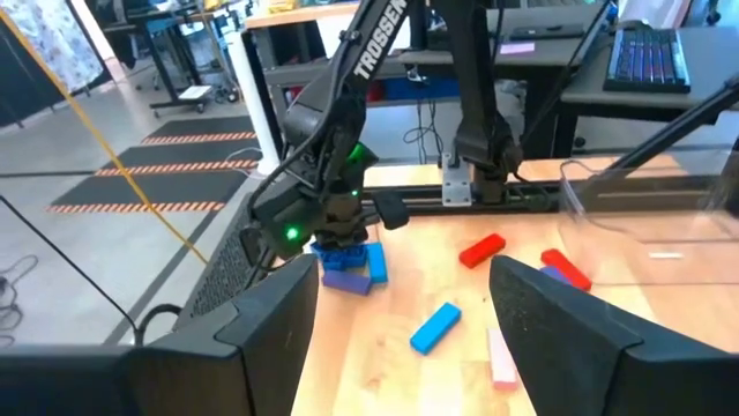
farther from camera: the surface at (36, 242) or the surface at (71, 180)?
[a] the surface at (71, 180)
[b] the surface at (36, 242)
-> [a]
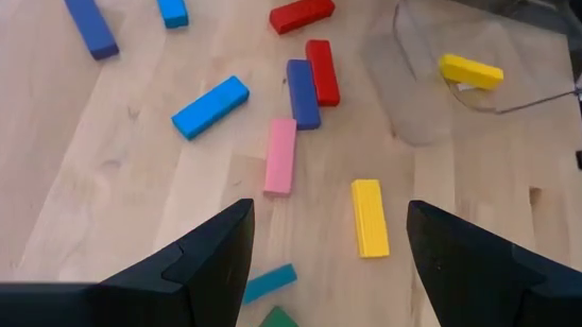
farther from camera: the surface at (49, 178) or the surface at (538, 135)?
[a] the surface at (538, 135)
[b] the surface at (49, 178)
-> [a]
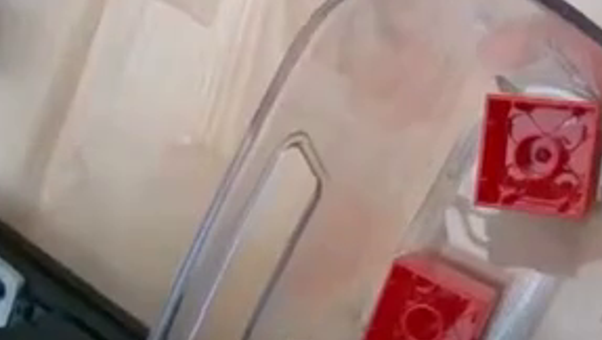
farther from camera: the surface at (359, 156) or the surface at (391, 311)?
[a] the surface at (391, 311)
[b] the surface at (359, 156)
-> [b]
